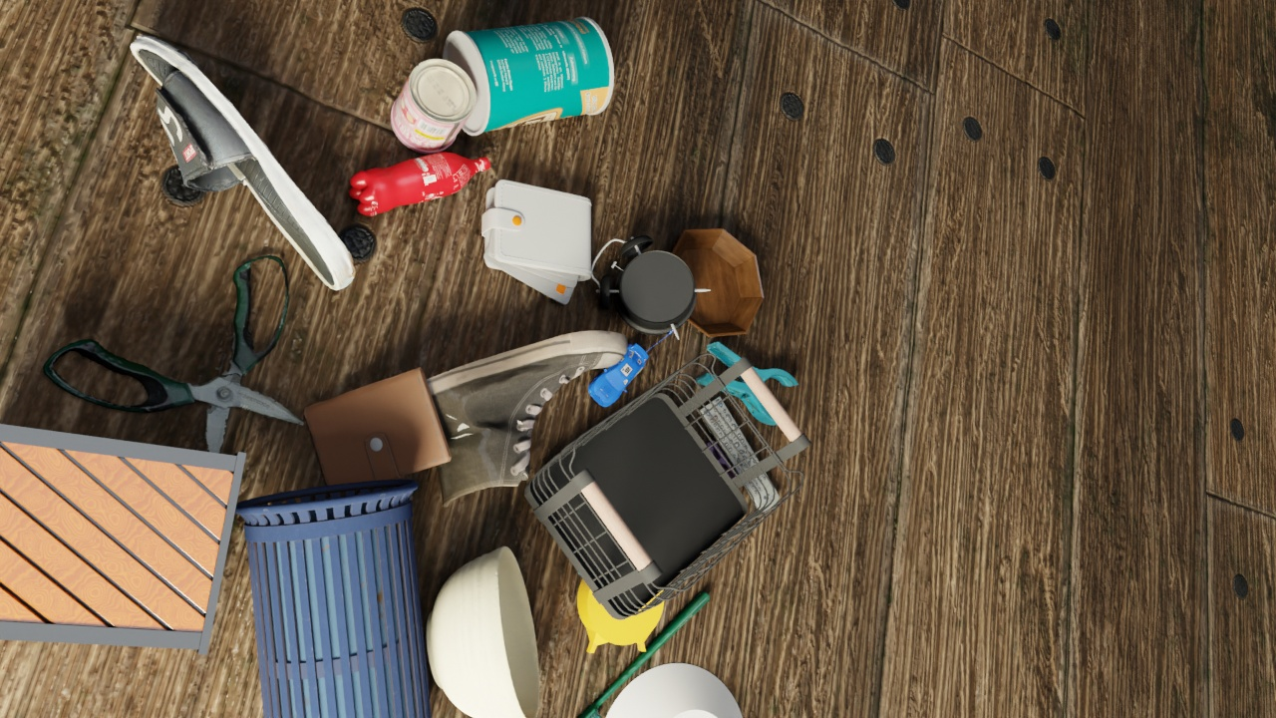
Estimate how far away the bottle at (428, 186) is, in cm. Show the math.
Edge pixels: (351, 197), (490, 160)
Real size parallel to the image plane ≈ 14.0 cm
Size in pixels = √((490 − 351)² + (197 − 160)²) = 144 px
Focal length ≈ 910 px
Depth = focal length × real size / size in pixels = 910 × 14.0 / 144 = 88.5 cm
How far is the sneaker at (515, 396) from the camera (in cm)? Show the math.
Edge pixels: (435, 403), (628, 344)
Real size parallel to the image plane ≈ 19.2 cm
Size in pixels = √((628 − 435)² + (403 − 344)²) = 202 px
Depth = focal length × real size / size in pixels = 910 × 19.2 / 202 = 86.5 cm
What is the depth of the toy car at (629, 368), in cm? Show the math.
Edge pixels: (597, 404), (670, 331)
Real size parallel to the image plane ≈ 10.8 cm
Size in pixels = √((670 − 597)² + (404 − 331)²) = 103 px
Depth = focal length × real size / size in pixels = 910 × 10.8 / 103 = 95.4 cm
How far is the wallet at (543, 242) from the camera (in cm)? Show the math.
Edge pixels: (556, 190), (557, 302)
Real size parallel to the image plane ≈ 11.5 cm
Size in pixels = √((557 − 556)² + (302 − 190)²) = 112 px
Depth = focal length × real size / size in pixels = 910 × 11.5 / 112 = 93.4 cm
